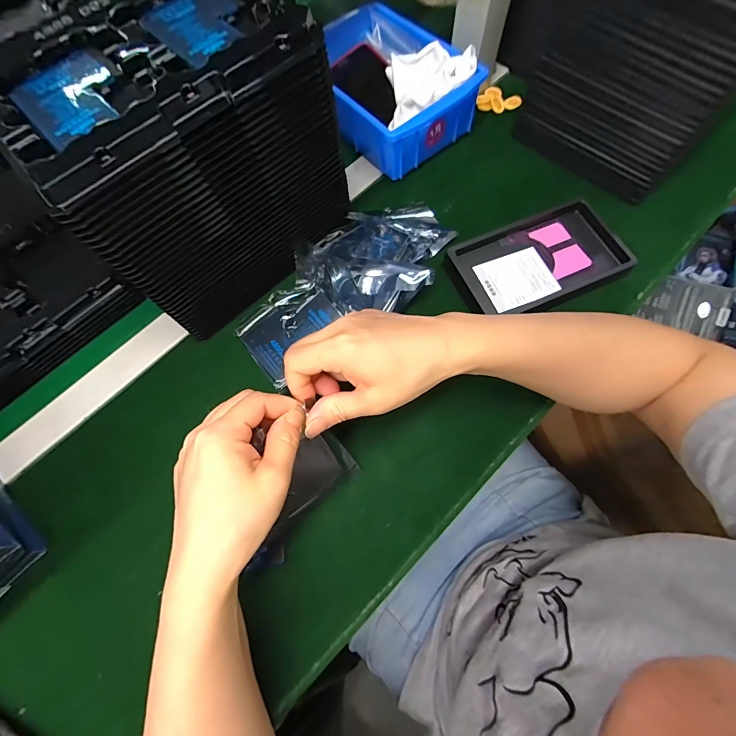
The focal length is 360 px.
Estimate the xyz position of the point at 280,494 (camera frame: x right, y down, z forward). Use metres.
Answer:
(-0.053, 0.077, 0.222)

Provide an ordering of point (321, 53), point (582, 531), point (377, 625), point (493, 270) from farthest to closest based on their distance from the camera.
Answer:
point (377, 625)
point (582, 531)
point (493, 270)
point (321, 53)

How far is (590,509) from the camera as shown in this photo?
1.603 ft

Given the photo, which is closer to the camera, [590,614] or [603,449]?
[590,614]

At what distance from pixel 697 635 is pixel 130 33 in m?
0.50

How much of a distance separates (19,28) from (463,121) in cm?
39.7

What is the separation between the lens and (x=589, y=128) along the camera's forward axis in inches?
14.67

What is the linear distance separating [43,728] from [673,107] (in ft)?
2.33

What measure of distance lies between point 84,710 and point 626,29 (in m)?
0.70

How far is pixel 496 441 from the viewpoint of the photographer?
31.9 centimetres

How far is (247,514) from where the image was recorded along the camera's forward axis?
210 mm

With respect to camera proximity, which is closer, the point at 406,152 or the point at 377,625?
the point at 406,152

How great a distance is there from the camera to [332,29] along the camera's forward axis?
47.6 cm

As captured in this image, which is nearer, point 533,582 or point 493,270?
point 533,582

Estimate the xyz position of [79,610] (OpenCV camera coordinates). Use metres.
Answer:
(-0.247, 0.208, 0.311)

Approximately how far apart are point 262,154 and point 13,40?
190 mm

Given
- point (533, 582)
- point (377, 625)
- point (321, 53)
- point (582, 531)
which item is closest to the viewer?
point (321, 53)

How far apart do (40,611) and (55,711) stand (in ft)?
0.24

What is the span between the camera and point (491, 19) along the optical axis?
15.08 inches

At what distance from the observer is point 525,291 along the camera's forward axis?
0.35 metres

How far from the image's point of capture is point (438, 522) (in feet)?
0.97

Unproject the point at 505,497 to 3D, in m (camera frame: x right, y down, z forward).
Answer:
(0.196, 0.184, 0.517)

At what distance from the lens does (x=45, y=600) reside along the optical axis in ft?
1.01
